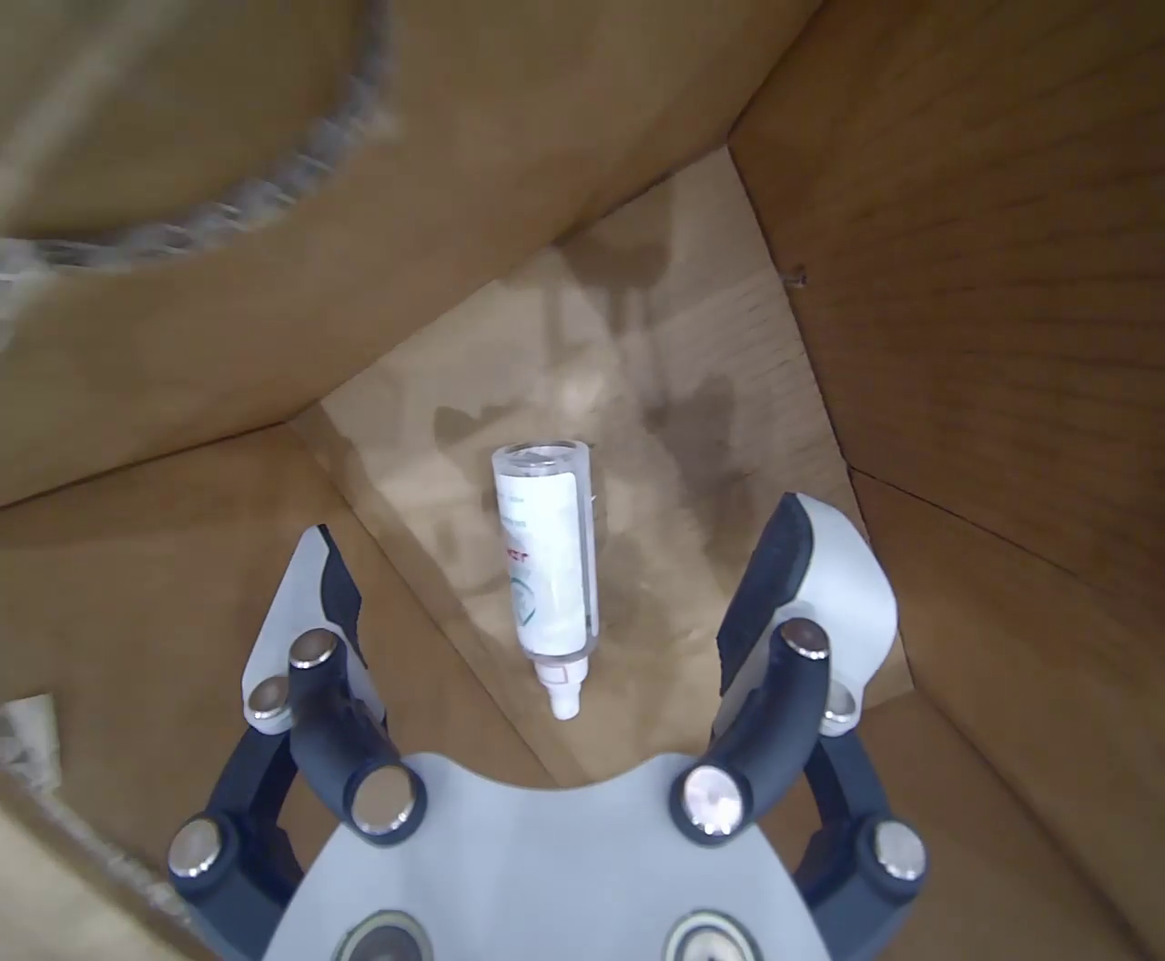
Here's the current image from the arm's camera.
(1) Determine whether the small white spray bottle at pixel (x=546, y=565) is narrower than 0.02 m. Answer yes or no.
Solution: no
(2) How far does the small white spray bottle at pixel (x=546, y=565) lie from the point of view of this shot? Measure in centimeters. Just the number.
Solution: 18.0
